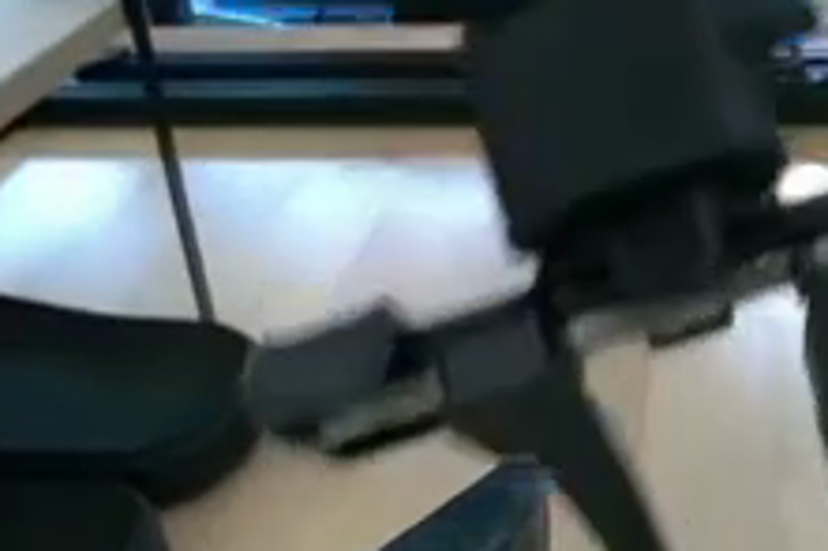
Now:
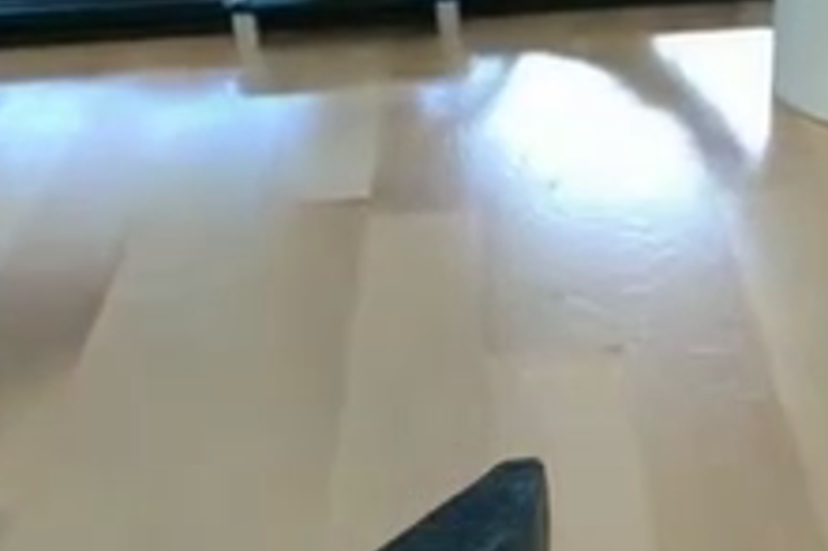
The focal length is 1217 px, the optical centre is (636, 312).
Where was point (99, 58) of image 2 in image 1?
[399, 142]
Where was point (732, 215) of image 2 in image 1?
out of view
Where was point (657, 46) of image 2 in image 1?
out of view
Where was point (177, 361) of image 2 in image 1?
hidden
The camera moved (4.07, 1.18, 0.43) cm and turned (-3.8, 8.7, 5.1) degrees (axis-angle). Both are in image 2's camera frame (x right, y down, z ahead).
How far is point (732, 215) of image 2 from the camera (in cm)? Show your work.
Match in image 1: out of view, so can't triangulate
Depth by eye ≈ 49.1 cm
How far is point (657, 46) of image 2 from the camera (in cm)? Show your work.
Match in image 1: out of view, so can't triangulate
Depth by eye ≈ 63.1 cm
